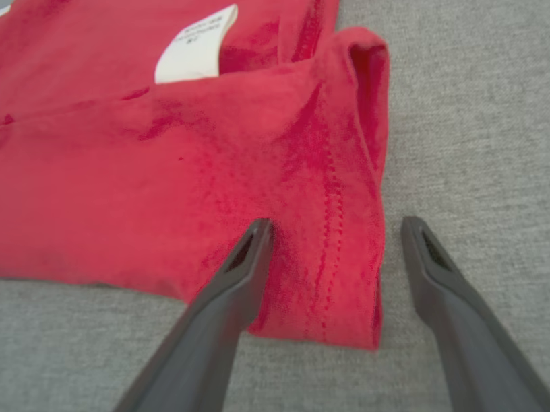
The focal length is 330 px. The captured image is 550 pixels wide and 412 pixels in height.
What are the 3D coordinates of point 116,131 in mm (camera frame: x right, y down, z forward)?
(-63, -30, 142)

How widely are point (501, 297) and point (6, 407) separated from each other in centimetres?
15.6

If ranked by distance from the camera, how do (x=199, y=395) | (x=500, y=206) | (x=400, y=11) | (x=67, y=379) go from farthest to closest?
(x=400, y=11) > (x=67, y=379) > (x=500, y=206) > (x=199, y=395)

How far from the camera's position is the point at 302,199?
102 millimetres

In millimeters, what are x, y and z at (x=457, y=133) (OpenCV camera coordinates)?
(60, -24, 102)

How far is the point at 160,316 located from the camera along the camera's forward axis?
111 millimetres

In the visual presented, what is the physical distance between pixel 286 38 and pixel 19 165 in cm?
12.9

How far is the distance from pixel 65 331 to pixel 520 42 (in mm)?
190

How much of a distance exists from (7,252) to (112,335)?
2.51 inches

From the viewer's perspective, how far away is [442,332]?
0.241ft

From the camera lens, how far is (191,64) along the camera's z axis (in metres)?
0.121

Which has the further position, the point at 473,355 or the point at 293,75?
the point at 293,75

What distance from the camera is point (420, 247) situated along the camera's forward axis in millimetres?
85

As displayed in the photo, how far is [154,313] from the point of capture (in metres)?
0.112

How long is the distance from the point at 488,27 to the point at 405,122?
0.057 metres

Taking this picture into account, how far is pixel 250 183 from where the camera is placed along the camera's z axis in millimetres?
112

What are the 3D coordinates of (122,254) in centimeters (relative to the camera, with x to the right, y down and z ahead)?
(-5.2, 1.7, 12.2)

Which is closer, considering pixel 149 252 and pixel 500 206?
pixel 500 206

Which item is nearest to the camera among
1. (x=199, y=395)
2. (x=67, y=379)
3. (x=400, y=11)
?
(x=199, y=395)

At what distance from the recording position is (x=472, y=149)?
0.098 metres

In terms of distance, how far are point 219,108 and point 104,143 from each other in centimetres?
5.9

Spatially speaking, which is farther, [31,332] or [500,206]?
[31,332]

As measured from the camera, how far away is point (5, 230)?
0.145m
